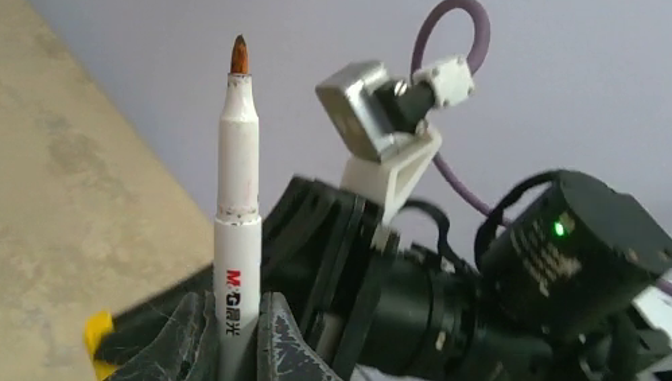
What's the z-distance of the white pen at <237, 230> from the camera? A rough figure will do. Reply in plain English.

The camera is separated from the white pen at <237, 230> by 115 mm.

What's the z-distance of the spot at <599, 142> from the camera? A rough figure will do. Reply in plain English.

The camera is separated from the spot at <599, 142> by 734 mm.

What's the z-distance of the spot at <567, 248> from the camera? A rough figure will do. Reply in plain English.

The camera is separated from the spot at <567, 248> by 241 mm.

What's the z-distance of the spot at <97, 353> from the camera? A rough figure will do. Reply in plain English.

The camera is separated from the spot at <97, 353> by 233 mm.

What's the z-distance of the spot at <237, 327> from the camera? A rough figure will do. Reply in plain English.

The camera is separated from the spot at <237, 327> by 118 mm.

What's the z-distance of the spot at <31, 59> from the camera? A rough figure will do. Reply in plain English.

The camera is separated from the spot at <31, 59> by 657 mm.

